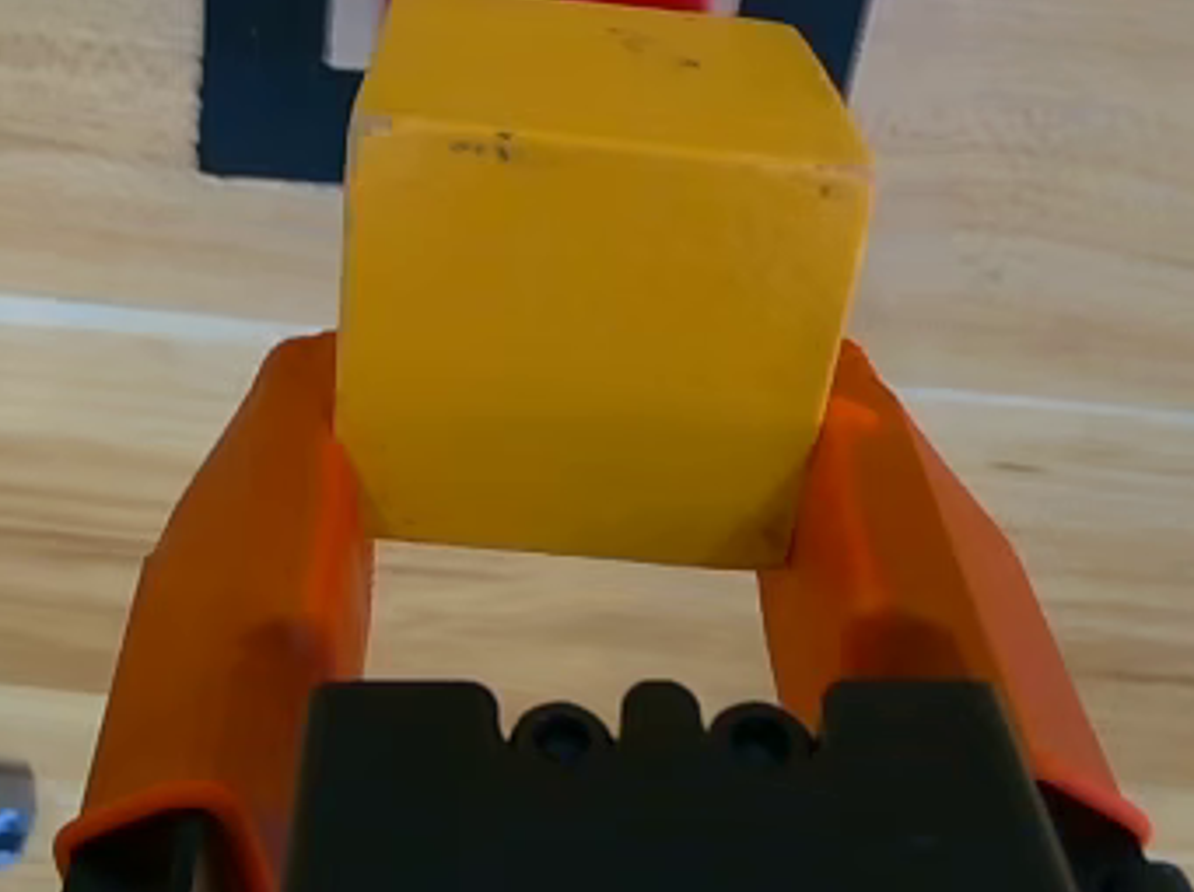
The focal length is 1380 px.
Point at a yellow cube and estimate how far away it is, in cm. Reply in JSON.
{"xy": [611, 204], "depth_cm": 11.3}
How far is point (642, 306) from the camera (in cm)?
11.7
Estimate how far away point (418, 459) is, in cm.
12.5
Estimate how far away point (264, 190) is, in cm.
22.6
